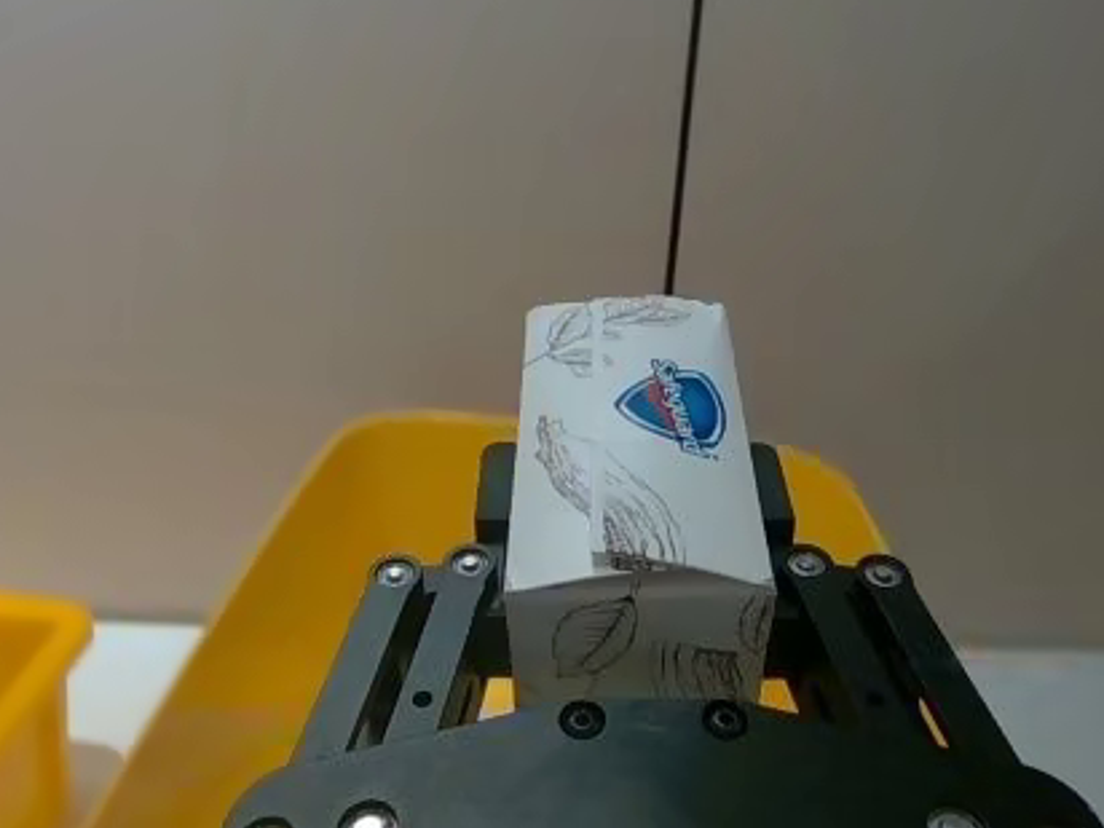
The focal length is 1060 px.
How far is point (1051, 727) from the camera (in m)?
0.461
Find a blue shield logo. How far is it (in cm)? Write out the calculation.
Position in the image: (676, 408)
Edge pixels: (639, 382), (724, 429)
Size in pixels = sqrt((724 - 639)**2 + (429 - 382)**2) = 97 px
Physical size ~ 1.4 cm
Depth = focal length * physical size / size in pixels = 1060 * 1.4 / 97 = 15.3 cm
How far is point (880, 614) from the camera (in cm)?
14.1
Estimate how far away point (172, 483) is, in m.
0.463
